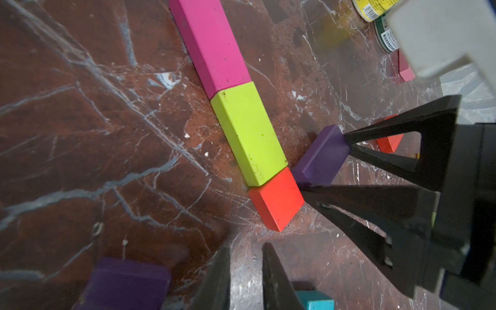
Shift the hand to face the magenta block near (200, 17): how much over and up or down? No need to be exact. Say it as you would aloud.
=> twenty-seven millimetres left, then one hundred nine millimetres up
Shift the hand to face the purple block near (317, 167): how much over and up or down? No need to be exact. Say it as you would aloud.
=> fifty-seven millimetres right, then seventeen millimetres up
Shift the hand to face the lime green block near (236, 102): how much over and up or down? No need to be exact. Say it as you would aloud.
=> six millimetres left, then sixty-six millimetres up
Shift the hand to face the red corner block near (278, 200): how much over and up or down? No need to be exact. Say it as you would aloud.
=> twenty-one millimetres right, then eleven millimetres up
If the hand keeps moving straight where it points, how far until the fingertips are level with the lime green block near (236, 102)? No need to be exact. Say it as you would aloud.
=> forty-eight millimetres
